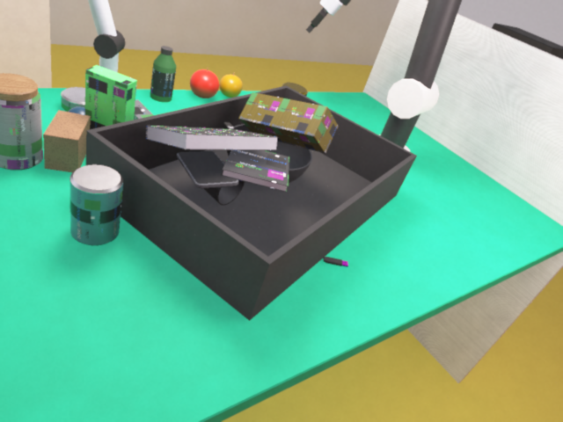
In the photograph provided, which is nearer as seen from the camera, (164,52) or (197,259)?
(197,259)

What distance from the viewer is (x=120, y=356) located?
0.56 m

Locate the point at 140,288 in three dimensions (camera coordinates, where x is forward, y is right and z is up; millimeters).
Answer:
(652, -211, -116)

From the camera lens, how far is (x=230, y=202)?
882mm

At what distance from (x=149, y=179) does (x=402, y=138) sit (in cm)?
78.0

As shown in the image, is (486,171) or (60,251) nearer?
(60,251)

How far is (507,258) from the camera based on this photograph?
3.319ft

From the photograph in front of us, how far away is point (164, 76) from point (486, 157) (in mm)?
1001

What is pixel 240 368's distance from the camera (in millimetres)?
591

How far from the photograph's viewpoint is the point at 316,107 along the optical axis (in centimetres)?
89.2

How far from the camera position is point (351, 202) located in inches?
30.83

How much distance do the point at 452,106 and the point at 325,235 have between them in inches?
37.11

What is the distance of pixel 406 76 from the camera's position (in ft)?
3.77

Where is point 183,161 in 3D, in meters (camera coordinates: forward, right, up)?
(0.805, -0.181, 0.092)

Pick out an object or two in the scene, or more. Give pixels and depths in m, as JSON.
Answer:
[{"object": "box", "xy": [66, 141], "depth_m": 0.788}, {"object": "can", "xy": [95, 204], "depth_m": 0.644}, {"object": "bottle", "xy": [163, 76], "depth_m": 1.128}, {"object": "book", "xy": [258, 168], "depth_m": 0.804}]

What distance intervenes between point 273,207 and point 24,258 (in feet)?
1.50

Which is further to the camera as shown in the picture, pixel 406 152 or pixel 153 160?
pixel 406 152

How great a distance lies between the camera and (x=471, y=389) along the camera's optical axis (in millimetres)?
1592
